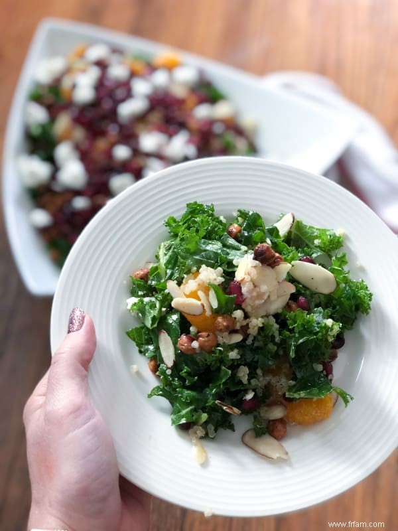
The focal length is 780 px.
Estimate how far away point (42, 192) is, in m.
0.593
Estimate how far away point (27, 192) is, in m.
0.593
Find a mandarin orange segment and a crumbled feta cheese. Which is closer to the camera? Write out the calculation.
Mandarin orange segment: at (309, 410), depth ≈ 40.4 cm
Crumbled feta cheese: at (34, 170), depth ≈ 57.6 cm
Comparison: 40.4 < 57.6
Closer: mandarin orange segment
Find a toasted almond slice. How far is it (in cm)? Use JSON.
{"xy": [264, 445], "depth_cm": 39.8}
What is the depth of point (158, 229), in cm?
42.6
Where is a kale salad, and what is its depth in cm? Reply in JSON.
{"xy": [246, 322], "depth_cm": 39.4}
